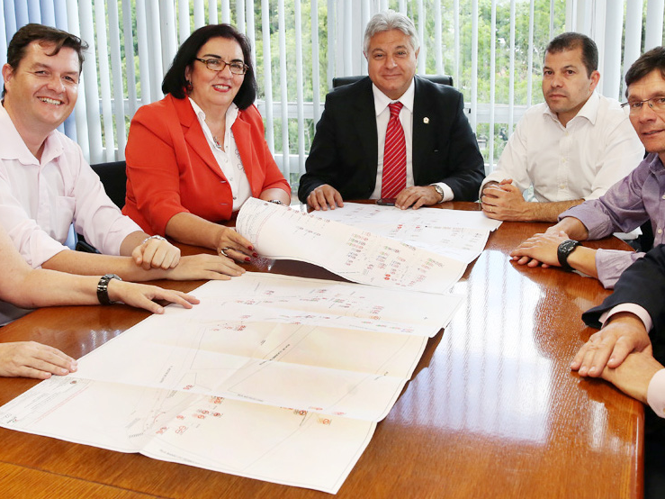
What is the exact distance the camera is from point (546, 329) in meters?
1.30

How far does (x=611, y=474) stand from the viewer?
0.82m

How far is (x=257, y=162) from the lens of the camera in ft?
8.93

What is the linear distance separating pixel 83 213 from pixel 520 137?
1.80 m

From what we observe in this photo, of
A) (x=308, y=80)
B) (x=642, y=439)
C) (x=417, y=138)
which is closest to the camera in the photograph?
(x=642, y=439)

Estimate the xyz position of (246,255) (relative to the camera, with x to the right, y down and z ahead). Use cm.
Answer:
(-22, 1, 179)

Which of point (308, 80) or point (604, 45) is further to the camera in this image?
point (308, 80)

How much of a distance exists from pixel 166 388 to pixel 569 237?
4.34ft

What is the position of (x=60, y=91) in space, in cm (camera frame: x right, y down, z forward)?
(-83, -48, 218)

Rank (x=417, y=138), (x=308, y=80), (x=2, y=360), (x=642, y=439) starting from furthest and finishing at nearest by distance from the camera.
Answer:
(x=308, y=80) → (x=417, y=138) → (x=2, y=360) → (x=642, y=439)

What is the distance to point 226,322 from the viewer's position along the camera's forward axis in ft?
4.22

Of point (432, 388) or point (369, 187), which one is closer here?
point (432, 388)

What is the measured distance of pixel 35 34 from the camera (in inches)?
85.7

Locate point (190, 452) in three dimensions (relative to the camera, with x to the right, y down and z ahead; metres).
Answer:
(-0.17, 0.24, 0.87)

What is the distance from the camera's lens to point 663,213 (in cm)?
194

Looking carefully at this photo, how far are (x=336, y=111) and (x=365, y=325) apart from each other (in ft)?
6.38

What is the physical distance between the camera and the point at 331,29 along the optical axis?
3.99m

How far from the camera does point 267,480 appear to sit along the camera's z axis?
81cm

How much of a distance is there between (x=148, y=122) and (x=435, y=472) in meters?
1.91

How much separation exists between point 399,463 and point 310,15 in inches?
140

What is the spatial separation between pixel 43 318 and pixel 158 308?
23 cm

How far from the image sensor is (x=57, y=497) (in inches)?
31.6

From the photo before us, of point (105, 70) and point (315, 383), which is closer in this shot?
point (315, 383)
